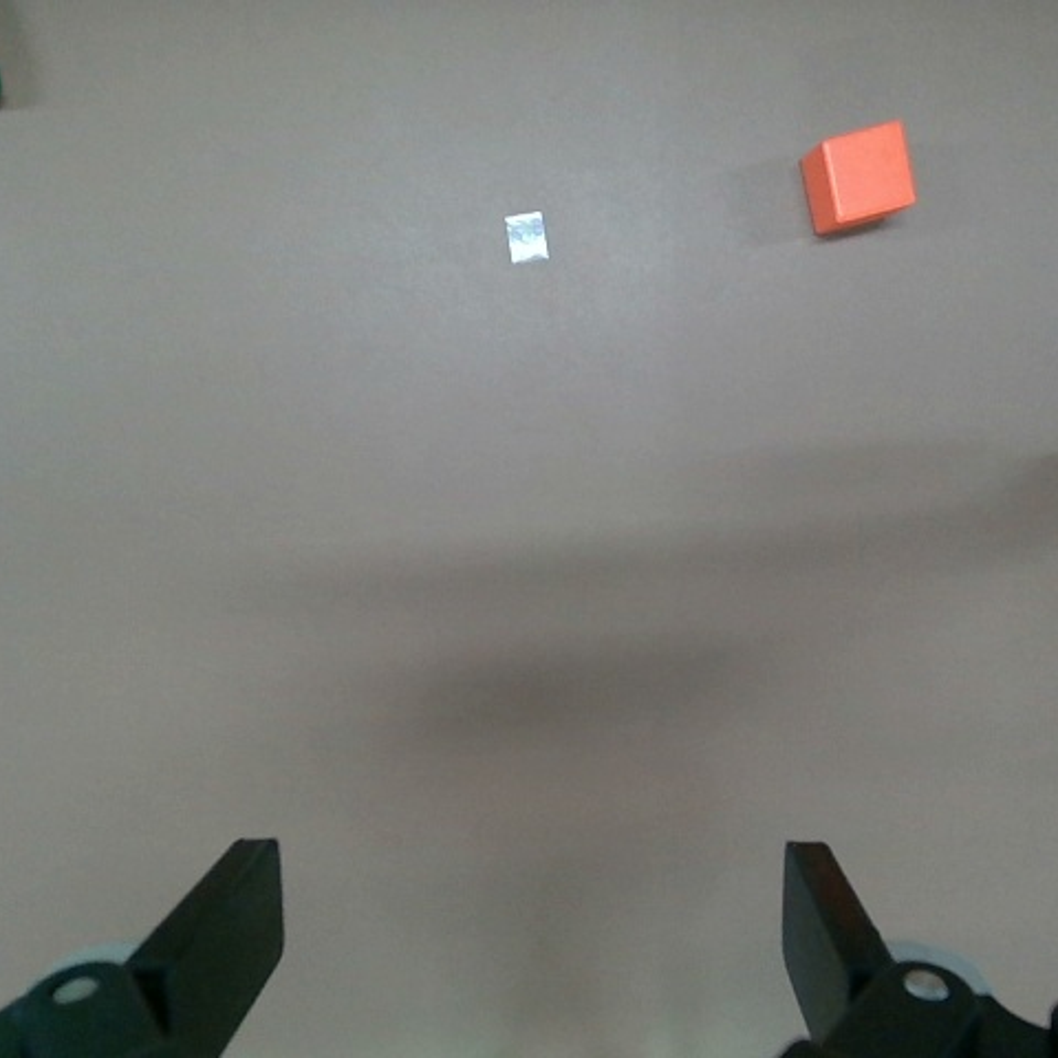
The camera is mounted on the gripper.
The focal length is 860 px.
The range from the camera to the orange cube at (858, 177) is 51cm.
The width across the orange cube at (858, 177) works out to 6cm.
